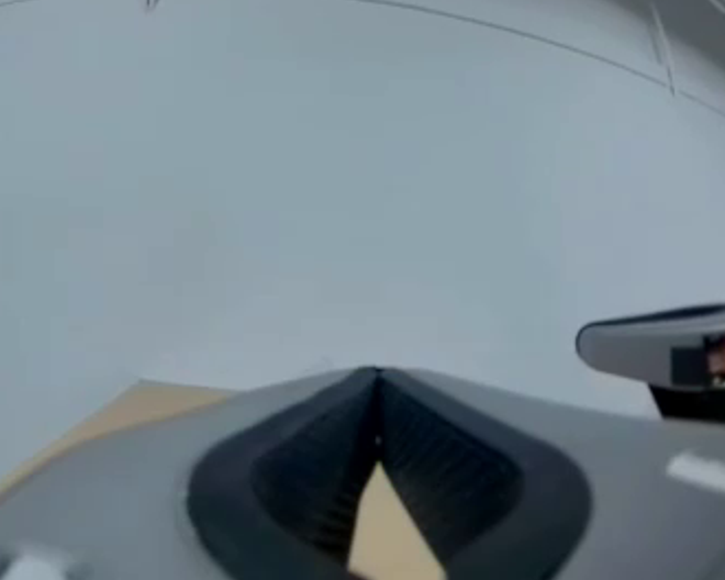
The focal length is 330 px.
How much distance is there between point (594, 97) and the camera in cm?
109.7

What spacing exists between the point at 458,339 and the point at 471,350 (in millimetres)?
60

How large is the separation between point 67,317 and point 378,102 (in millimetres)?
1167

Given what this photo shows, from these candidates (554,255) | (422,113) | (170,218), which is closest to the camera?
(170,218)

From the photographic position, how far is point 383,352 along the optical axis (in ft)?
3.24

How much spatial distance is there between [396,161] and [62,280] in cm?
107.9

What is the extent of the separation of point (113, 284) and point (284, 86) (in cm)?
78.2

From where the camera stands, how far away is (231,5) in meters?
0.80

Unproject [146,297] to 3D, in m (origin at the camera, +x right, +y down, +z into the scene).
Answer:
(-0.603, 0.045, 0.847)

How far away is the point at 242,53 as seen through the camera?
0.83 meters

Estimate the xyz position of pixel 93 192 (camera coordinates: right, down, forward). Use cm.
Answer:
(-79.8, -24.8, 78.6)

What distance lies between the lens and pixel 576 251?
1103mm

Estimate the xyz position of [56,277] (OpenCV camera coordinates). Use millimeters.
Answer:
(-904, 15, 785)

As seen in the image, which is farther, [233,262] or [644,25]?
[644,25]

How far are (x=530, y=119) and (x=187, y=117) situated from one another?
1184 mm

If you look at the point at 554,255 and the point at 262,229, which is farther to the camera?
the point at 554,255

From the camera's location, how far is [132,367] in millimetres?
854

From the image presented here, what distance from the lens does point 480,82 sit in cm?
98.8

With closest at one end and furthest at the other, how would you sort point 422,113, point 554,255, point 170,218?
point 170,218, point 422,113, point 554,255

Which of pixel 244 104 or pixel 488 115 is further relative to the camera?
pixel 488 115

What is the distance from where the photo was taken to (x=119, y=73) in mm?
757

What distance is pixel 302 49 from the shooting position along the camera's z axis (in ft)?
2.83

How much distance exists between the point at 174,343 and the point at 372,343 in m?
0.56
